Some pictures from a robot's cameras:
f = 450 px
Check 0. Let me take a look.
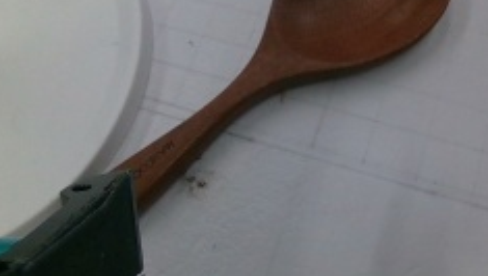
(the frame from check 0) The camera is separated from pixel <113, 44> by 23.1 cm.
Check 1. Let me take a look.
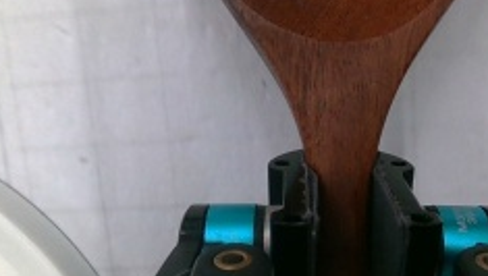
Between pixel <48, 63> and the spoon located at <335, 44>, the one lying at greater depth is pixel <48, 63>.
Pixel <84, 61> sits 14.1 cm from the camera.
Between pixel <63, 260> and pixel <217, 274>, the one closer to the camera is pixel <217, 274>.
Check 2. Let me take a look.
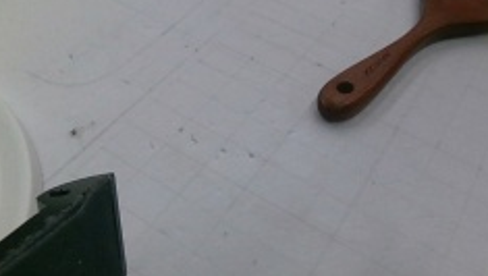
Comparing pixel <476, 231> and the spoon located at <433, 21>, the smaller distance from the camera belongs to pixel <476, 231>.
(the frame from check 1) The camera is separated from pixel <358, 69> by 8.0 cm.
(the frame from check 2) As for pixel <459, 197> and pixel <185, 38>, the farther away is pixel <185, 38>.
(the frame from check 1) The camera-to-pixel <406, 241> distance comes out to 6.6 cm.
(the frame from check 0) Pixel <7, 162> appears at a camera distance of 21.8 cm.
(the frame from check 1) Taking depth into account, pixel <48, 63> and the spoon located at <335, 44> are 9.8 cm apart.
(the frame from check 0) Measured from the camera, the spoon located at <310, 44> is 20.8 cm away.
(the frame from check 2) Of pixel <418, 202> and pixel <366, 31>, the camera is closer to pixel <418, 202>.
